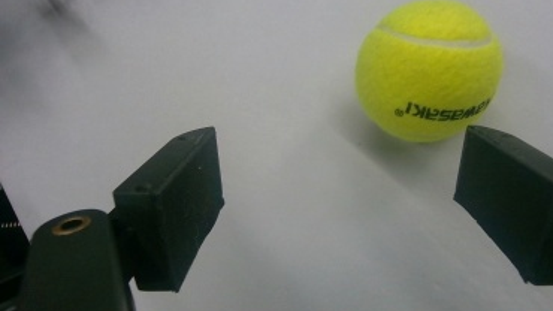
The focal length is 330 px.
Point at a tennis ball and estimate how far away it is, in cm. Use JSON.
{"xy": [429, 51], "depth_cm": 12.7}
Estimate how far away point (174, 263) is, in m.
0.07
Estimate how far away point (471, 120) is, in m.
0.14
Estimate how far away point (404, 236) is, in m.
0.16
